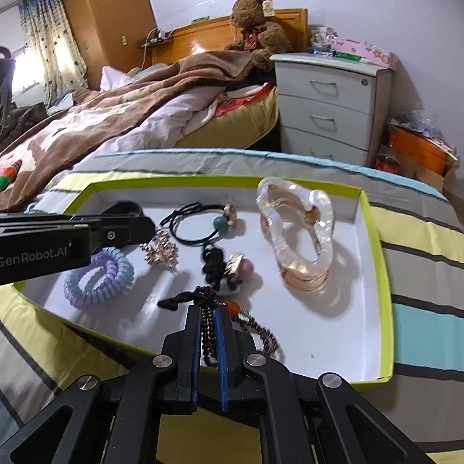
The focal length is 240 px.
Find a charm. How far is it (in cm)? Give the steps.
Location: (162, 251)
Endpoints: (149, 264), (171, 241)
Span in the image = √((171 - 149)² + (264 - 241)²) = 32 px
True span ≈ 2.7 cm
Depth = focal length × true span / span in the image = 240 × 2.7 / 32 = 20.2 cm
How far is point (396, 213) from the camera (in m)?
0.182
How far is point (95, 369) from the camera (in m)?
0.143
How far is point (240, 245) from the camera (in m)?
0.190
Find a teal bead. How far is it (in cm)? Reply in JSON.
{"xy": [221, 226], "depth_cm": 19.3}
